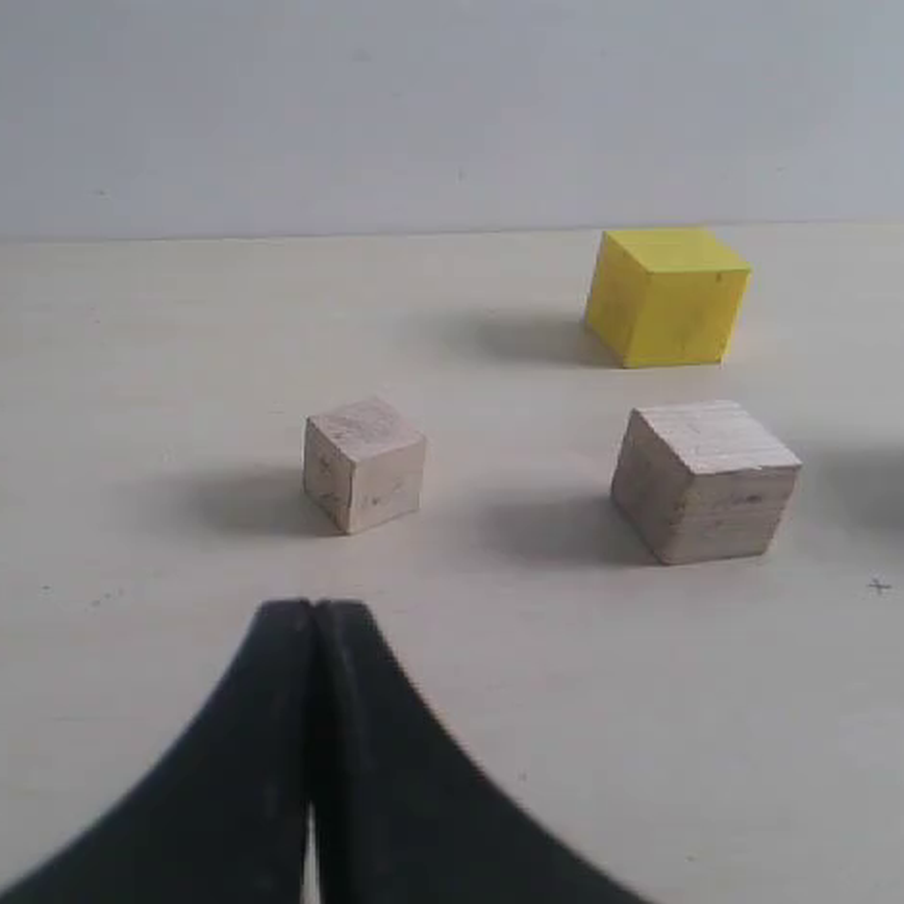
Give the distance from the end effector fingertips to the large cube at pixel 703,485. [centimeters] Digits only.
30.4
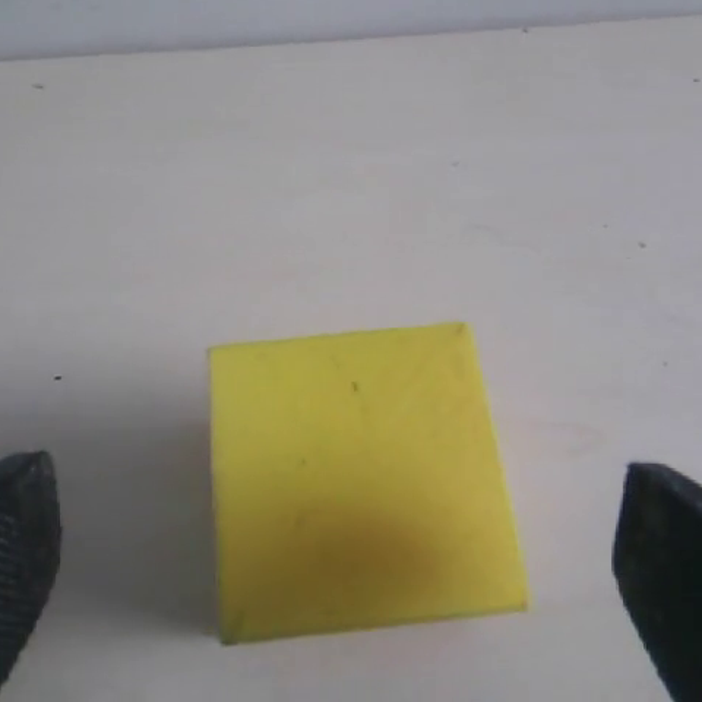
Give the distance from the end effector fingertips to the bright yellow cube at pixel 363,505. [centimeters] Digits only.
2.6
